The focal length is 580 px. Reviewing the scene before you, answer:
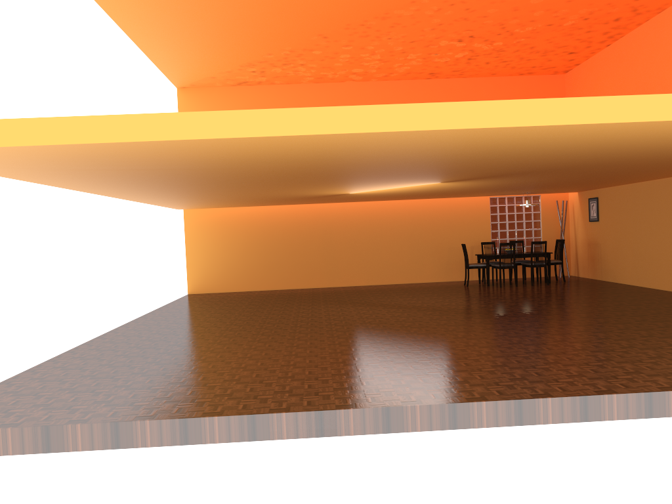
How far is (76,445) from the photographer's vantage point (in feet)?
11.7

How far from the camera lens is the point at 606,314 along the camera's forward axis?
688 centimetres

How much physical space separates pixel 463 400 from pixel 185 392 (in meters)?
1.98

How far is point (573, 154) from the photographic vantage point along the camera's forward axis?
523 centimetres

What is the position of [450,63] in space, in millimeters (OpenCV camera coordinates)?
(2146, -3536, 10906)

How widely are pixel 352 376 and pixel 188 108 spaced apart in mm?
8873

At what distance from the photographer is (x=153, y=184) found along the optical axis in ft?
20.5

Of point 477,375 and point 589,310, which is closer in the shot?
point 477,375

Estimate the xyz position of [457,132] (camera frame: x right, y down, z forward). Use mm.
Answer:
(786, -769, 3758)

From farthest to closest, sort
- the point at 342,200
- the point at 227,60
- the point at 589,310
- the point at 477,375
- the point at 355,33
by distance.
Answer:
the point at 342,200, the point at 227,60, the point at 355,33, the point at 589,310, the point at 477,375

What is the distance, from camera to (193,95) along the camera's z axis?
11812 millimetres

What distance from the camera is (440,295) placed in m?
9.63

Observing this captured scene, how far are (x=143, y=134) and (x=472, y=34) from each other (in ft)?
23.8

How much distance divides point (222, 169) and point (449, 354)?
2.58m

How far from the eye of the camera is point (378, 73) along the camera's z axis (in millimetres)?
11353

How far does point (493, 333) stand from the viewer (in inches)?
236

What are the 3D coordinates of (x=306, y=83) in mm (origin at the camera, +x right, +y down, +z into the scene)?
(-607, -3438, 11840)

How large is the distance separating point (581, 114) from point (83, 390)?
158 inches

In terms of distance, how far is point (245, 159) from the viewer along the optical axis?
4588mm

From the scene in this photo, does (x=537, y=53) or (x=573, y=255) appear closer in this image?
(x=537, y=53)

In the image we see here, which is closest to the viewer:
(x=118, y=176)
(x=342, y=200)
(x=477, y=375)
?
(x=477, y=375)

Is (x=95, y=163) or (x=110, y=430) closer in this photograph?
(x=110, y=430)

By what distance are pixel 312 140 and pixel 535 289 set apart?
7.25 m
